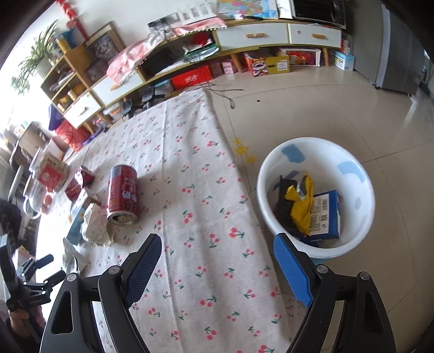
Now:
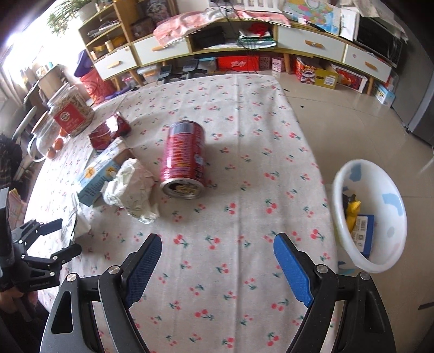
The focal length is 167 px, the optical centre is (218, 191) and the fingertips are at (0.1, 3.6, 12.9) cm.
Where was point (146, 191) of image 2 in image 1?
[104, 225]
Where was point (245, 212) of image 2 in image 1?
[168, 226]
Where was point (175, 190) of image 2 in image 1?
[119, 221]
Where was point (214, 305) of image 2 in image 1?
[158, 303]
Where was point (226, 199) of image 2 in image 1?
[155, 219]
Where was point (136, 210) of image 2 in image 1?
[99, 240]
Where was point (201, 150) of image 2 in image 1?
[128, 186]
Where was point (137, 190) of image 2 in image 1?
[97, 226]
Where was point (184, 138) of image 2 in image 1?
[114, 180]
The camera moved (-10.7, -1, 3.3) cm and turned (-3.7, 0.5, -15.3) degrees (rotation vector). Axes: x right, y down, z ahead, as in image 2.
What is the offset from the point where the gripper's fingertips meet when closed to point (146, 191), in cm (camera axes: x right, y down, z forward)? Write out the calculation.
In image 1: (104, 225)
Lens distortion: too large to triangulate
Depth ≈ 18.5 cm
Right of the camera ≈ -8.4 cm
Down from the camera ≈ 0.0 cm
Offset = (right, down, depth) - fingertips = (-8.4, 0.0, 18.5) - (0.1, 3.6, 12.9) = (-8.5, -3.6, 5.6) cm
Is that point where the fingertips would close? no
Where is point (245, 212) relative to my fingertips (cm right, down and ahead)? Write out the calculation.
In image 1: (168, 226)
Lens distortion: small
Without the rotation = (168, 226) rotated by (3.7, -0.5, 15.3) degrees = (161, 201)
Shift in x = 161 - 245 = -84 px
Pixels from centre = 161 - 218 = -57 px
Depth = (focal length * move right - pixels from centre * move ahead) / shift = (167 * (-10.7) - (-57) * 3.3) / (-84) = (-1786.9 - (-188.1)) / (-84) = -1598.8 / (-84) = 19.0 cm
Right of the camera = (x - centre x) * depth / focal length = (245 - 218) * 19.0 / 167 = 3.1 cm
Down from the camera = (y - centre y) * depth / focal length = (212 - 191) * 19.0 / 167 = 2.4 cm
Offset = (right, down, depth) - fingertips = (3.1, 2.4, 19.0) - (0.1, 3.6, 12.9) = (3.0, -1.2, 6.1) cm
Is that point where the fingertips would close? no
